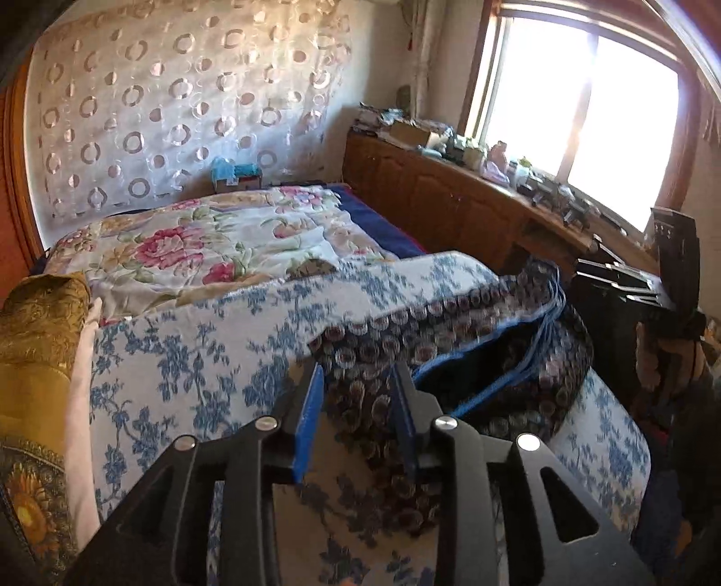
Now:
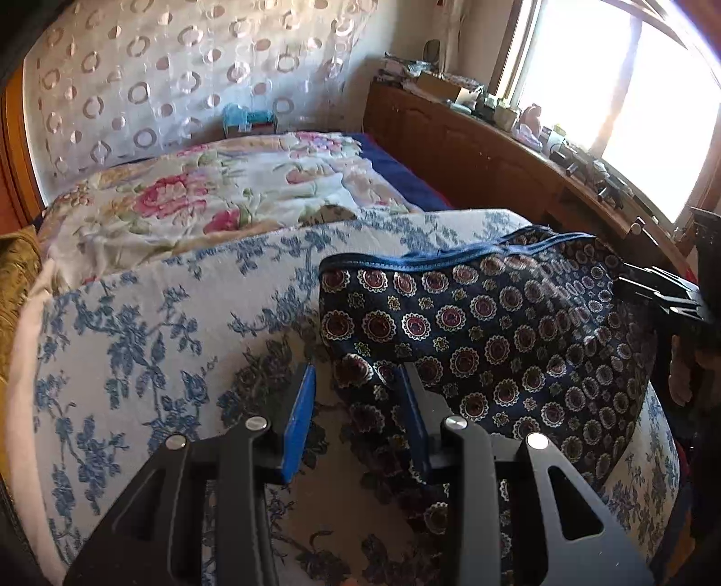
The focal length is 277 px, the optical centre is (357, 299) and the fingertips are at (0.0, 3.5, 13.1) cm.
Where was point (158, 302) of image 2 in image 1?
[194, 333]
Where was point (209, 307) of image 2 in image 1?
[232, 336]
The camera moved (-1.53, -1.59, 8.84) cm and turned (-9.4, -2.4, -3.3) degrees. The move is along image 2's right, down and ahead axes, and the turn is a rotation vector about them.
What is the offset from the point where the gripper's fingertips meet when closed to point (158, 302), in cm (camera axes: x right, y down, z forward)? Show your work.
Same point in image 1: (194, 333)
Lens distortion: too large to triangulate
Depth by eye ≈ 14.2 cm
Right of the camera ≈ -12.6 cm
Down from the camera ≈ 0.2 cm
From the fingertips = (right, down, depth) - fingertips = (-12.6, 0.2, 14.2) - (0.0, 3.5, 13.1) = (-12.6, -3.3, 1.1) cm
Between the fingers? no
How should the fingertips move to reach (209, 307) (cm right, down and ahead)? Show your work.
Same point in image 1: (232, 336)
Lens distortion: noticeable, but triangulation still works here
With the camera's turn undone = (232, 336) rotated by (9.4, 2.4, 3.3) degrees = (246, 283)
Disparity in x = 246 - 209 = 37 px
Pixels from centre = 246 - 357 = -111 px
Depth = (focal length * move right - pixels from centre * move ahead) / disparity = (277 * (-1.53) - (-111) * 8.84) / 37 = (-423.81 - (-981.24)) / 37 = 557.43 / 37 = 15.1 cm
Right of the camera ≈ -9.0 cm
Down from the camera ≈ 0.5 cm
From the fingertips = (right, down, depth) - fingertips = (-9.0, 0.5, 15.1) - (0.0, 3.5, 13.1) = (-9.0, -3.0, 2.0) cm
Between the fingers? no
